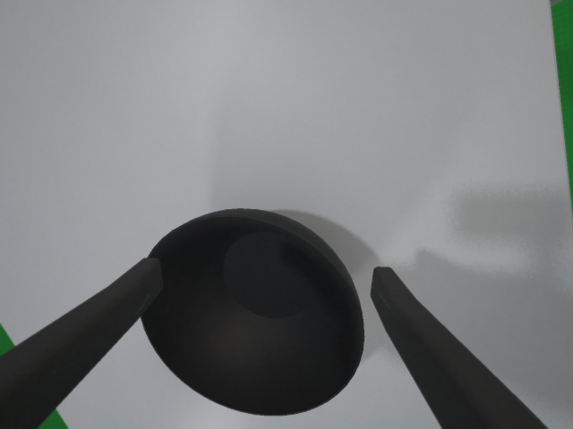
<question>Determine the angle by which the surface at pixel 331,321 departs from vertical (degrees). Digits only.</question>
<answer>38</answer>
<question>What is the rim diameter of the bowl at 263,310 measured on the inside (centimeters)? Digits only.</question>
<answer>14</answer>
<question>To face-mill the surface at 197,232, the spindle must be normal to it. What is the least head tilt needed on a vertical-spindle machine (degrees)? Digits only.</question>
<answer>61</answer>
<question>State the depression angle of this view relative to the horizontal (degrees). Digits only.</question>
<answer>69</answer>
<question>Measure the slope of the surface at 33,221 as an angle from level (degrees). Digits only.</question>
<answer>0</answer>
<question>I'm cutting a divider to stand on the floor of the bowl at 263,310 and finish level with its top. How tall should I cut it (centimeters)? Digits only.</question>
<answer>6</answer>
